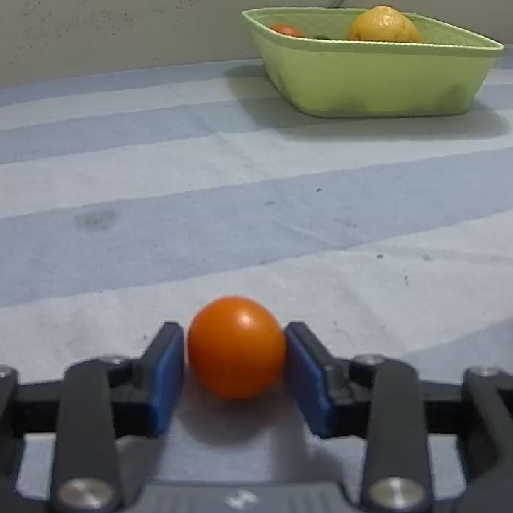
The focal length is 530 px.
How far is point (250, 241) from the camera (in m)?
0.230
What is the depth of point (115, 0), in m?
0.442
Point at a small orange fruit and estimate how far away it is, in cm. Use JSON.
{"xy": [234, 341], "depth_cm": 14.1}
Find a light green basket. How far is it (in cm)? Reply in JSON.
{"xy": [329, 73], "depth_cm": 32.9}
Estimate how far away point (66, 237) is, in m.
0.229
